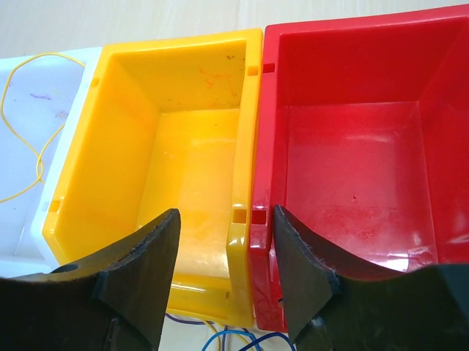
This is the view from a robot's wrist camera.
I'm aiming for the white bin at <18, 131>: left or right from here? Left
